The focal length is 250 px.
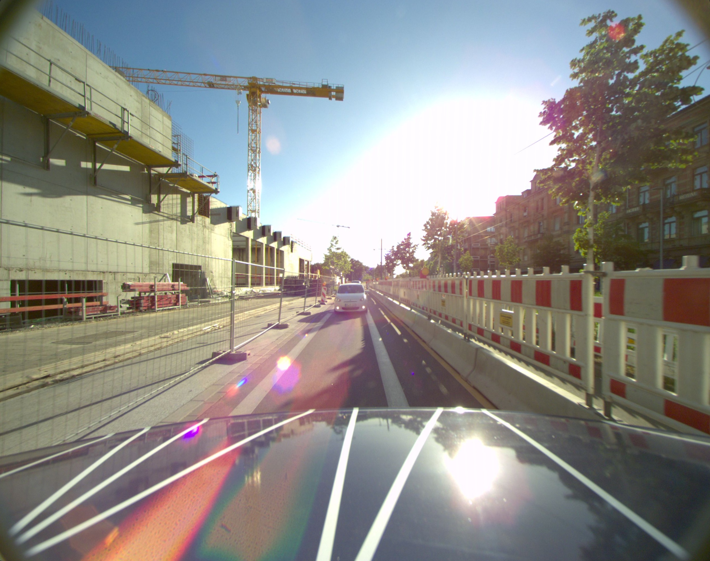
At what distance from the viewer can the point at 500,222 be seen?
174ft

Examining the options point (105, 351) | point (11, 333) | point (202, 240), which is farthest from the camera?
point (202, 240)

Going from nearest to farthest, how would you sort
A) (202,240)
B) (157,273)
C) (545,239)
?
1. (157,273)
2. (202,240)
3. (545,239)

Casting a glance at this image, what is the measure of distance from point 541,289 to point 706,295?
1897cm

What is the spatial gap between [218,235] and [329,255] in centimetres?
1816

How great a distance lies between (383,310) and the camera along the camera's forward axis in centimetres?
1391

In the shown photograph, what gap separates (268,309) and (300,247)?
30.7 meters

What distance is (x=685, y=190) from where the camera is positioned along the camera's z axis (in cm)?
2266

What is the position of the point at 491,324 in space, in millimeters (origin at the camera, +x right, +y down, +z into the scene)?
(4084, 1236, 7535)

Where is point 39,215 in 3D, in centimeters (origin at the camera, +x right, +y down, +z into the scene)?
(-1169, -251, 921)

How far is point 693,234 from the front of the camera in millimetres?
22624

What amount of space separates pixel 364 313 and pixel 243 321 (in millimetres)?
5285

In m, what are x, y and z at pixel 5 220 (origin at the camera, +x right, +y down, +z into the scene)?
(-11.83, -2.11, 8.39)

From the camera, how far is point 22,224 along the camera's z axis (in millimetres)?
8798

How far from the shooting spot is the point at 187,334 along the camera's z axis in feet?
23.4

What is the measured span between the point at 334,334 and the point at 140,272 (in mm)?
11944

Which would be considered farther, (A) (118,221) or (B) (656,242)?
(B) (656,242)

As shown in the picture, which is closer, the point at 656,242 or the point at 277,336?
the point at 277,336

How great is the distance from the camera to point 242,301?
59.6 ft

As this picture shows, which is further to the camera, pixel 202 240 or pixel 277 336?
pixel 202 240

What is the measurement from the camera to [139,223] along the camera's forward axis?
12905 mm

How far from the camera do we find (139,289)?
34.9 ft

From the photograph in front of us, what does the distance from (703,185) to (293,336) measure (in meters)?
36.9
